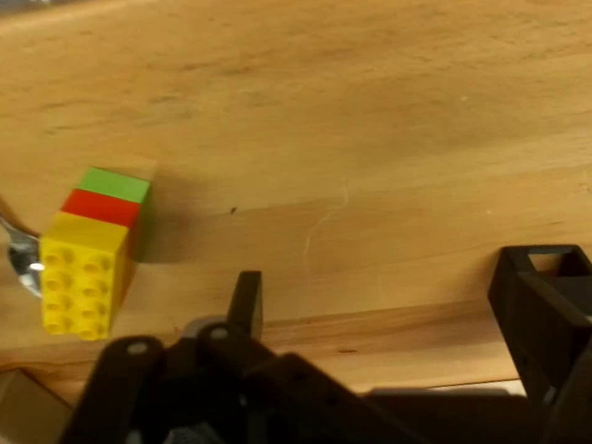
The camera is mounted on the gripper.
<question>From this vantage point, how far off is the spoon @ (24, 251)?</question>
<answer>0.273 m</answer>
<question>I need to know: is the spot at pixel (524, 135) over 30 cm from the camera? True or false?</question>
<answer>false</answer>
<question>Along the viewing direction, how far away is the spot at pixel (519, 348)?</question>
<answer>0.240 m</answer>
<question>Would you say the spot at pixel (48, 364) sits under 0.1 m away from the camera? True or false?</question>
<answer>false</answer>
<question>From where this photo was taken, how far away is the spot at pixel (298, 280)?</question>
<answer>0.288 m</answer>
